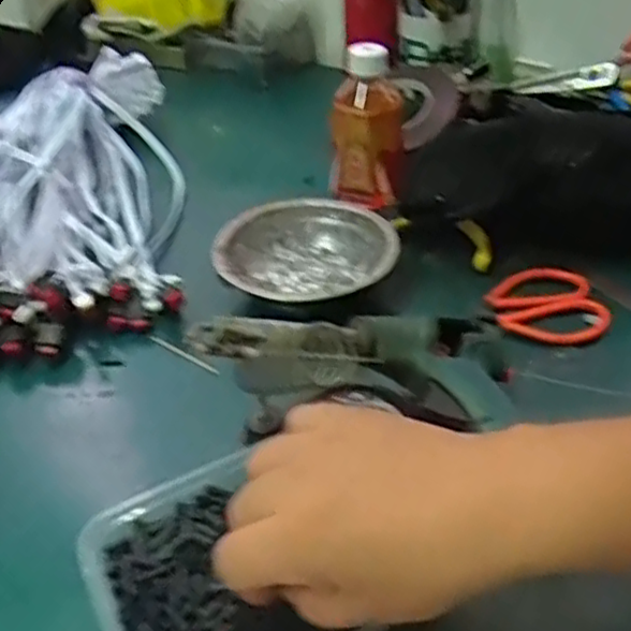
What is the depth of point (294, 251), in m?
0.533
